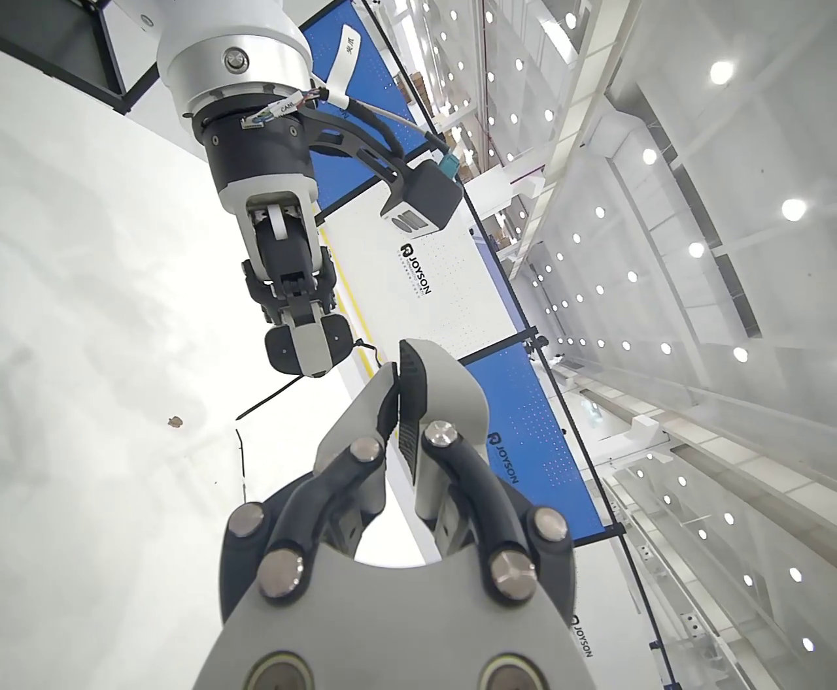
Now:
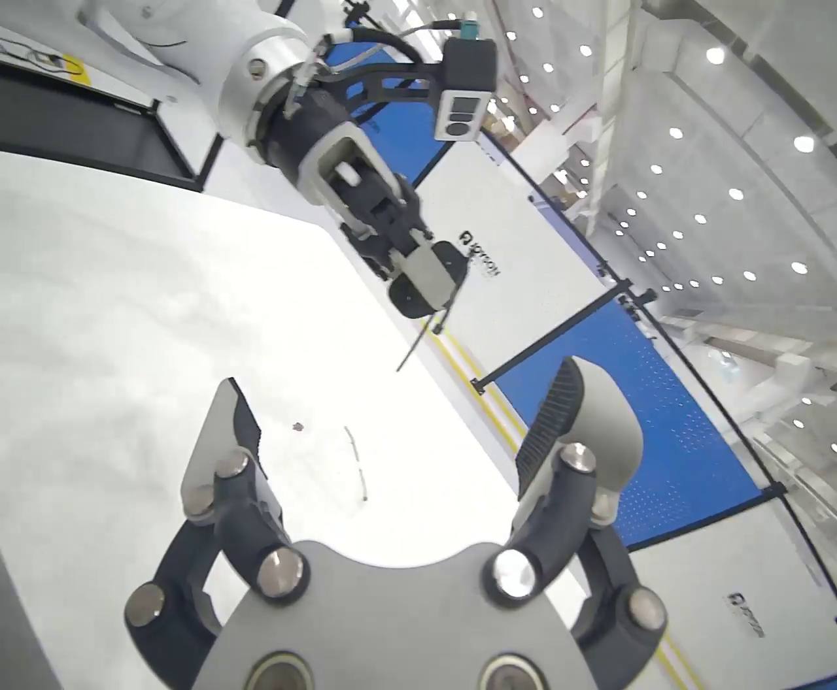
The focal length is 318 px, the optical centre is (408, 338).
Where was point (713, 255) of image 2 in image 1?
[602, 322]
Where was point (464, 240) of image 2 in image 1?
[405, 252]
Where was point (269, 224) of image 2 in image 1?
[197, 174]
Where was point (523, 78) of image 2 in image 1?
[490, 120]
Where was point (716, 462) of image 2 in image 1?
[572, 498]
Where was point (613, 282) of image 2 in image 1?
[522, 326]
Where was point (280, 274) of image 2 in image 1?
[197, 235]
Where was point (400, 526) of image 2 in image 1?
hidden
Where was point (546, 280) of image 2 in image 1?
[468, 309]
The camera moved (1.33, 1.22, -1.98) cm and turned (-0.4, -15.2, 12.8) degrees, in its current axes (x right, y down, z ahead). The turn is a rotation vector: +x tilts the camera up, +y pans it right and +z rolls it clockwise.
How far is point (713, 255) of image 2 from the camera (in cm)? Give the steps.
Same point in image 1: (602, 322)
Lens distortion: too large to triangulate
Estimated depth ~ 457.1 cm
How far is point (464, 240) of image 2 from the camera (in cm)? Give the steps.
Same point in image 1: (405, 252)
Lens distortion: small
With the camera's turn undone = (405, 252) rotated by (0.4, 15.2, -12.8) degrees = (470, 241)
Shift in x = 470 - 464 = 6 px, too small to triangulate
Estimated depth ~ 207.1 cm
